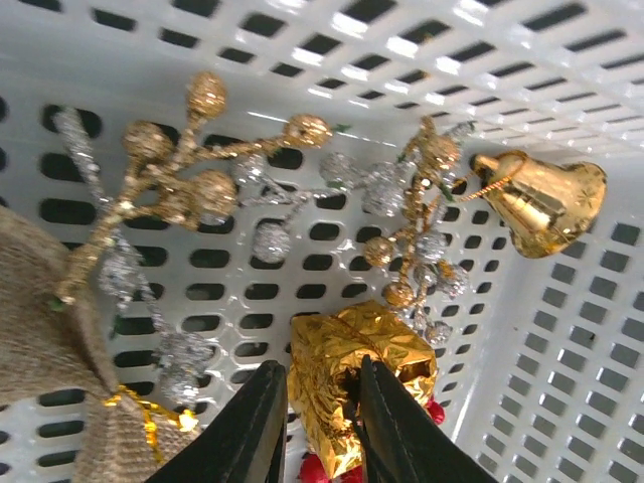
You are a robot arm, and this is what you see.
Give the 3D coordinates of the gold bell relative to the camera origin, in cm, with the axis convention x right, y up, z backward.
=> [7.0, 1.3, -12.2]
I need the 3D location of the burlap sack in the camera's coordinate frame (x right, y up, z backward). What is it in cm?
=> [-5.5, -2.2, -8.0]
Please provide the camera-relative position of the gold foil gift ornament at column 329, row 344 as an (x, y, z) triple in cm, using the convention x right, y up, z backward.
=> [0.2, -2.5, -10.0]
